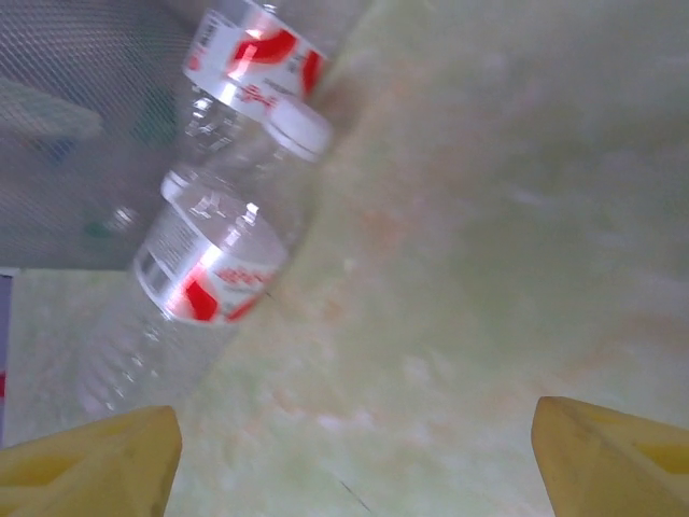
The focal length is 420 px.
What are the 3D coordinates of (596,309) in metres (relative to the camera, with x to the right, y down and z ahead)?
(0.089, 0.018, 0.149)

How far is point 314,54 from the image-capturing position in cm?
22.0

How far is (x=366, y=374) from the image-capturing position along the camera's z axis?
8.04 inches

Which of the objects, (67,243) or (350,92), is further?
(67,243)

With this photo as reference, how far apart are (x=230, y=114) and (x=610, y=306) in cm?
19.2

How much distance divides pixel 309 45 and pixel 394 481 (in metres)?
0.217

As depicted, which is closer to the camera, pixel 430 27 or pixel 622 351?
pixel 622 351

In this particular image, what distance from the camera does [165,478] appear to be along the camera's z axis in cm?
8.8

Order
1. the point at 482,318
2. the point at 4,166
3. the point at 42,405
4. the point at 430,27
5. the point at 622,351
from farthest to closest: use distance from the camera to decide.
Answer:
1. the point at 42,405
2. the point at 4,166
3. the point at 430,27
4. the point at 482,318
5. the point at 622,351

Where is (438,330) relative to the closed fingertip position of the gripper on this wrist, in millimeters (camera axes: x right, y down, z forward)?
(38, -5, 92)

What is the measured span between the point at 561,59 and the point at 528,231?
70 mm

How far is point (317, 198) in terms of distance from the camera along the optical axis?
0.238 m

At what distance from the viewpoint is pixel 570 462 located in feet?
0.257

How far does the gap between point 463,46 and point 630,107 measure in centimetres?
7.8

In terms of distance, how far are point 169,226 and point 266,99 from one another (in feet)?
0.268

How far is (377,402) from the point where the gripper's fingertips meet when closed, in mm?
111

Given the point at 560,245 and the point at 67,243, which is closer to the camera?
the point at 560,245

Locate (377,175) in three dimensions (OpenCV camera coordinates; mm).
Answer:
(15, -43, 214)

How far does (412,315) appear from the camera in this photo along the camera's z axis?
193 millimetres

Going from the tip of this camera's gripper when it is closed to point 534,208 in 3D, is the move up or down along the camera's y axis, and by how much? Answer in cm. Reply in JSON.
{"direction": "up", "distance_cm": 5.7}

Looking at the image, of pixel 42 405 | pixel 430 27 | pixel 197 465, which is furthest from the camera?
pixel 42 405

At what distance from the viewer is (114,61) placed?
23.8 cm

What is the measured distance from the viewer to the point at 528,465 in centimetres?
15.6

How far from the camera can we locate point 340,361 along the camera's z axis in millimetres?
215

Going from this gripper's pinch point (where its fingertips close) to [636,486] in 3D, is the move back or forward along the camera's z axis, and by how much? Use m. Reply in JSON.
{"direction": "back", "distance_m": 0.032}

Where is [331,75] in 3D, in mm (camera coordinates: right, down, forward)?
(-10, -106, 242)

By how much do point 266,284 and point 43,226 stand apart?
0.147 meters
